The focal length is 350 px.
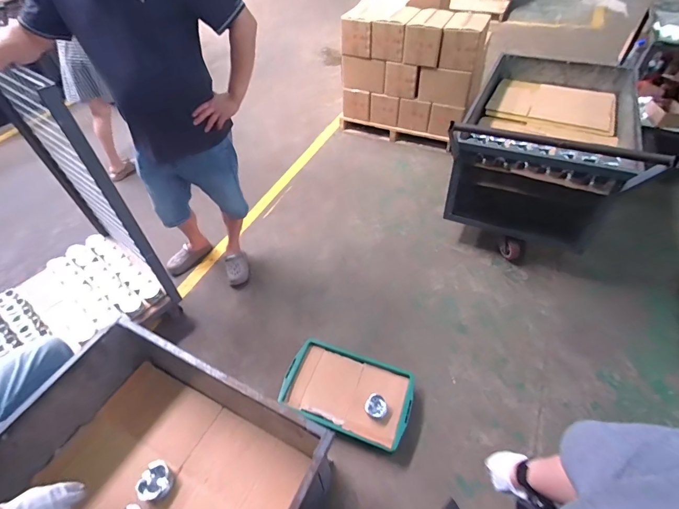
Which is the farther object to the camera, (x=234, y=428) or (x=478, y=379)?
(x=478, y=379)

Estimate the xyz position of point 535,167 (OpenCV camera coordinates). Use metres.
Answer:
(0.867, -0.385, 1.554)

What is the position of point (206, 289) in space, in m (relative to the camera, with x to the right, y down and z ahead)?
(-0.721, 0.192, 1.914)

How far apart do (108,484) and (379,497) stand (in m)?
0.862

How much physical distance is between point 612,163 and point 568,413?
3.243 ft

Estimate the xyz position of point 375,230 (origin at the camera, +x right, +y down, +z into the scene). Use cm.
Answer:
(21.9, -14.6, 211.5)

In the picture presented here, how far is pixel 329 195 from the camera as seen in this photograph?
230.3 centimetres

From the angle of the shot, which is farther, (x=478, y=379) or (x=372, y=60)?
(x=372, y=60)

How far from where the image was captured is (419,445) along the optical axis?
1.323 meters

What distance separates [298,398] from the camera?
56.83 inches

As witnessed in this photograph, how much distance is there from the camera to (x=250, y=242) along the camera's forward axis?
6.967 feet

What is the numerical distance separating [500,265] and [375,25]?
1633 mm

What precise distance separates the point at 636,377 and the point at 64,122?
2305mm

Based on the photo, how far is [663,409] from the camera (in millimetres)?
1401

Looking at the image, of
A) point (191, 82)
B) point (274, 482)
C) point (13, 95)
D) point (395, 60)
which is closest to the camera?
point (274, 482)

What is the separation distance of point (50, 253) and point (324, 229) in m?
1.788

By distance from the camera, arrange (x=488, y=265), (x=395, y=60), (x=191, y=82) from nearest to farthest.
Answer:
1. (x=191, y=82)
2. (x=488, y=265)
3. (x=395, y=60)

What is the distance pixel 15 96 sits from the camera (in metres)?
1.370

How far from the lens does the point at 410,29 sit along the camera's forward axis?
210.8 centimetres

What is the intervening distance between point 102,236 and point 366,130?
1.951 m

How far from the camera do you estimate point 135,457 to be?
1.056 metres

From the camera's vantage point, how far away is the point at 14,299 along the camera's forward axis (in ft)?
5.460
